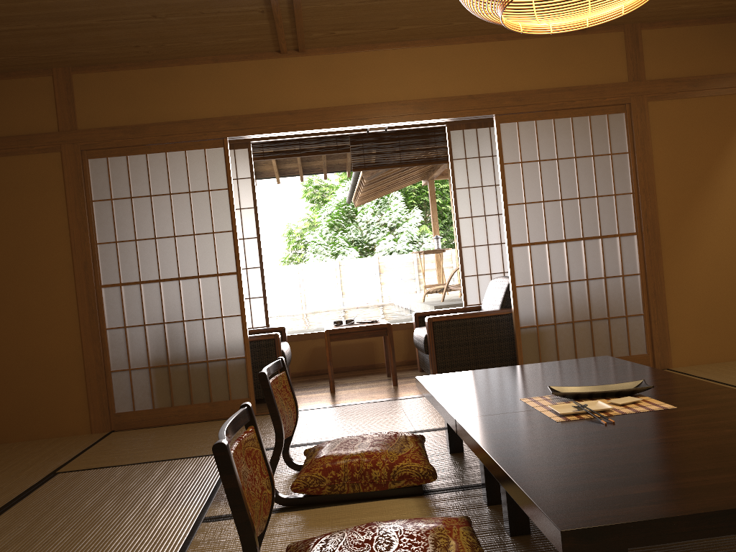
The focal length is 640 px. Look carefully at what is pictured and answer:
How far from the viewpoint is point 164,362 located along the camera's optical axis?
7324 mm

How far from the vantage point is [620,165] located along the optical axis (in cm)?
826

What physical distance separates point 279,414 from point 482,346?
2.56 m

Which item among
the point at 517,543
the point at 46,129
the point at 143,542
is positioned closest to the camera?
the point at 517,543

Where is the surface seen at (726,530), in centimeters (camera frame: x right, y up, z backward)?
(70, -47, -124)

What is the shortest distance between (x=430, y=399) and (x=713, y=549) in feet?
3.97

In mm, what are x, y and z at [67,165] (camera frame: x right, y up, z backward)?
(-2043, 836, -4329)

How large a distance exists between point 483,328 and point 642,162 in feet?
5.44

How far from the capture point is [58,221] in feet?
14.2

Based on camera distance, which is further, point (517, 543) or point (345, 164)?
point (345, 164)

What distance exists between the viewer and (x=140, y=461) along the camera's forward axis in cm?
348

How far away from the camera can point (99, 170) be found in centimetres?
801

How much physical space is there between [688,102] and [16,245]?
4834 millimetres

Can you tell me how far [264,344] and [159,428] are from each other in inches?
37.5

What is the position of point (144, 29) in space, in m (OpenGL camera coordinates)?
(-1.34, 1.56, -3.84)

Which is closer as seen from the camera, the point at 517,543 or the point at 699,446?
the point at 699,446

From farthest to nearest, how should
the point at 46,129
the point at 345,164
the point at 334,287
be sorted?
the point at 334,287, the point at 345,164, the point at 46,129

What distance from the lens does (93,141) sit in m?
4.34

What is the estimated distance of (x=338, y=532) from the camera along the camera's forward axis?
1.84 m

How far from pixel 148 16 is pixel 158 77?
28.6 inches

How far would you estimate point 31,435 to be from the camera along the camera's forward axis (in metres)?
4.34

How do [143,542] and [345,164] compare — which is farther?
[345,164]

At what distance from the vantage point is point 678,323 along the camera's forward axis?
463 centimetres
